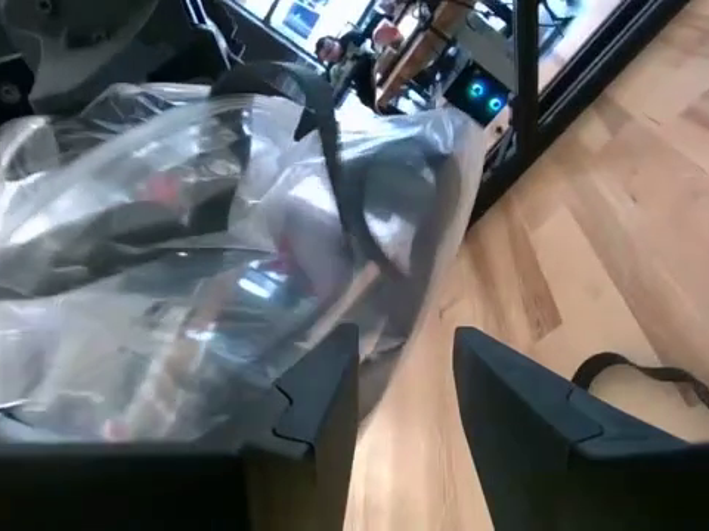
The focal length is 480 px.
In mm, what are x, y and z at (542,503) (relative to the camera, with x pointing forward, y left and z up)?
(66, -26, -34)

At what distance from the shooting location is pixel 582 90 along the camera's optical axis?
468 millimetres

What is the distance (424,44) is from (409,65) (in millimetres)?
94

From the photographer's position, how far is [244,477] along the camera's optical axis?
0.035 metres

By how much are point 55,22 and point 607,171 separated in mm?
392

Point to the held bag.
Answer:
[398,199]

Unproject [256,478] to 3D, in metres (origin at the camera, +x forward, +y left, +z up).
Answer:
(0.038, 0.008, -0.017)

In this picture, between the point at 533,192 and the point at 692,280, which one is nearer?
the point at 692,280

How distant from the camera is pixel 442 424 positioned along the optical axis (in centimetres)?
42.0

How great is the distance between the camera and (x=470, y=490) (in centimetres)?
35.0

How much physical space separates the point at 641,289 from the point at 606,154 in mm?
157

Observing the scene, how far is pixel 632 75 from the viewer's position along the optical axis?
1.418 ft

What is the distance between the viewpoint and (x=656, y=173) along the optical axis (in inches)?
13.62

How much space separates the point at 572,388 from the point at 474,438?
0.026 m

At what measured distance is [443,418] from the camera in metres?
0.423

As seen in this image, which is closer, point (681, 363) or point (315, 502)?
point (315, 502)

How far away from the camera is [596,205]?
388 mm
